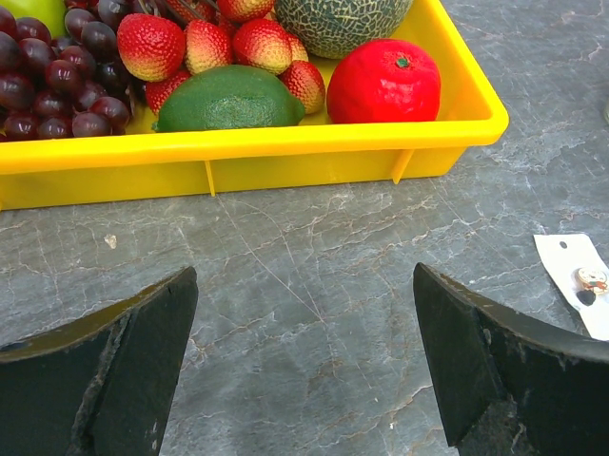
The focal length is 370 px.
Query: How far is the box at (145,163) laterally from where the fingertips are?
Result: Left 8.5 centimeters
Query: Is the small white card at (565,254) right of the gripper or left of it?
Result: Right
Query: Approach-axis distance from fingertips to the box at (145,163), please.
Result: 7.2 centimeters
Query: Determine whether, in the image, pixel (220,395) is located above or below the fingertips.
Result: Below
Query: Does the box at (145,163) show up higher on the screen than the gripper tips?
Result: Yes
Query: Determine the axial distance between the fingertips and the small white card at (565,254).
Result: 7.0 centimeters
